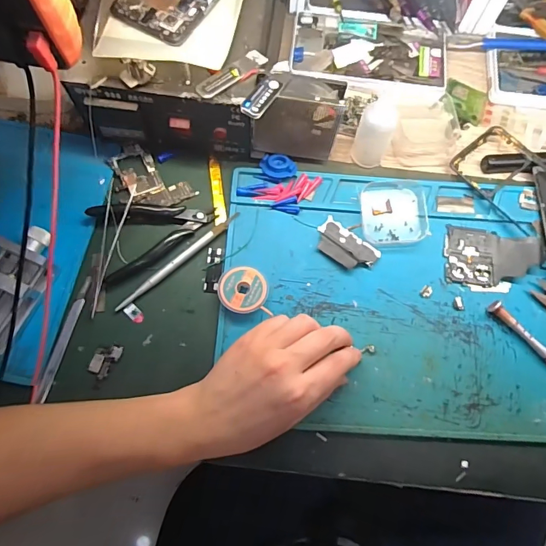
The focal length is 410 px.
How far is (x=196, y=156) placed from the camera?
426mm

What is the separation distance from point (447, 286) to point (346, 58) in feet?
0.933

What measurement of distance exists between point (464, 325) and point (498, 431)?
0.309 ft

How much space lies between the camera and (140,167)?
1.376ft

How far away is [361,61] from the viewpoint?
47.3 centimetres

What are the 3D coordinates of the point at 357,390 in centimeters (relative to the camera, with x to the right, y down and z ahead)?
(7.4, 10.3, 36.1)

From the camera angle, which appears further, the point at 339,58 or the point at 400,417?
the point at 339,58

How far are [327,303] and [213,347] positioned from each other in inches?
4.42

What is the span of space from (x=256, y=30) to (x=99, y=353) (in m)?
0.324

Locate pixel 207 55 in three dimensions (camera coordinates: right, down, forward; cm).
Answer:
(-5.3, -17.7, 33.5)

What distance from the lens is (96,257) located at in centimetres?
38.4

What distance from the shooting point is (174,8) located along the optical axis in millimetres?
342

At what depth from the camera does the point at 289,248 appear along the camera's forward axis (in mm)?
397

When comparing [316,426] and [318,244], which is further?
[318,244]

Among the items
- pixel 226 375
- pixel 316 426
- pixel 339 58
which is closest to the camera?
pixel 226 375

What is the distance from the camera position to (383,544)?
19.56 inches

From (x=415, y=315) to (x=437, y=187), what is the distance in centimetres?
13.9

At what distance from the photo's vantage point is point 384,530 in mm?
502

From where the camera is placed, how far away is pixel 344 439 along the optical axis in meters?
0.352

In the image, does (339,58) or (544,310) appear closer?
(544,310)

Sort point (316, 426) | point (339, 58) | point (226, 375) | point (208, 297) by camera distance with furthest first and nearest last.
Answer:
1. point (339, 58)
2. point (208, 297)
3. point (316, 426)
4. point (226, 375)

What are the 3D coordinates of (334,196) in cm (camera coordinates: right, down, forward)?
(6.1, -7.7, 41.5)

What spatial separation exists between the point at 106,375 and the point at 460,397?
311mm
